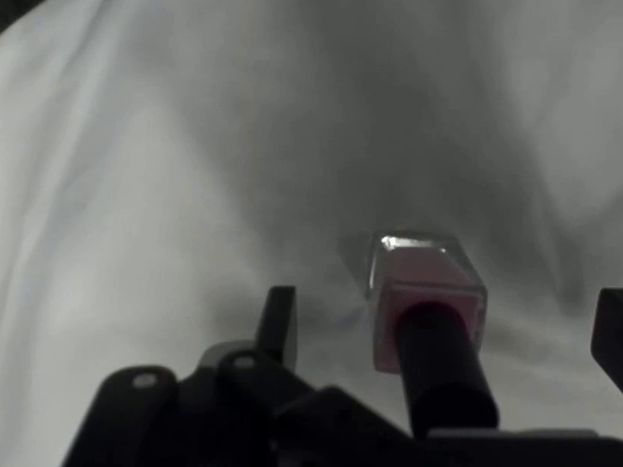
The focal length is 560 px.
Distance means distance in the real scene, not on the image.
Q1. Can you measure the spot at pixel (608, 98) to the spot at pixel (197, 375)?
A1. 13.8 cm

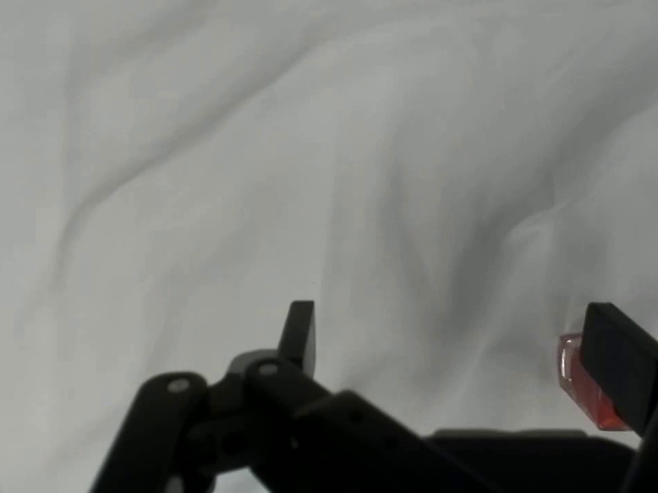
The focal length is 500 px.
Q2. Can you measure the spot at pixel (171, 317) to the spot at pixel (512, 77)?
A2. 19.4 cm

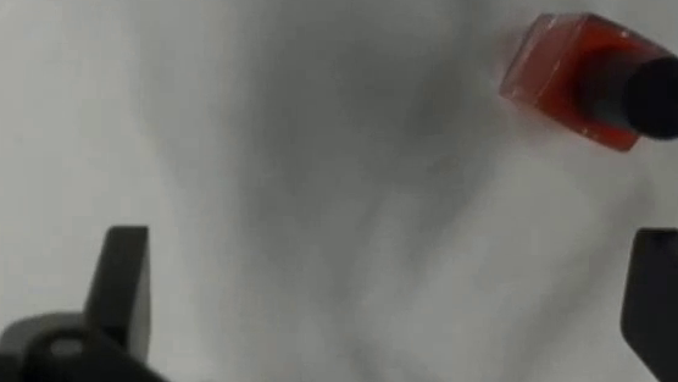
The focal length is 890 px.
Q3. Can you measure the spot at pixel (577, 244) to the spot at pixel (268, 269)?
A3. 9.2 cm

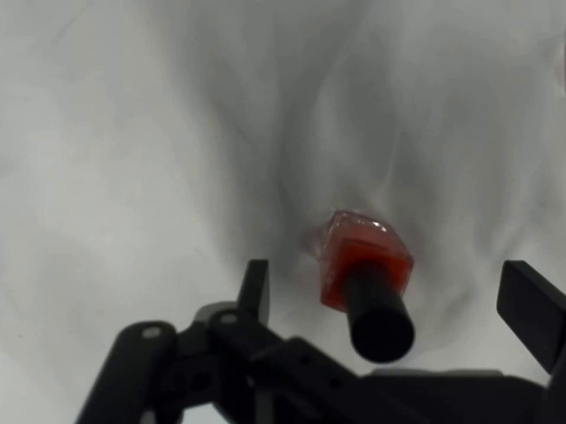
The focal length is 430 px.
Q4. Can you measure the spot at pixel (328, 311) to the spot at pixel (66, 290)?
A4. 12.0 cm

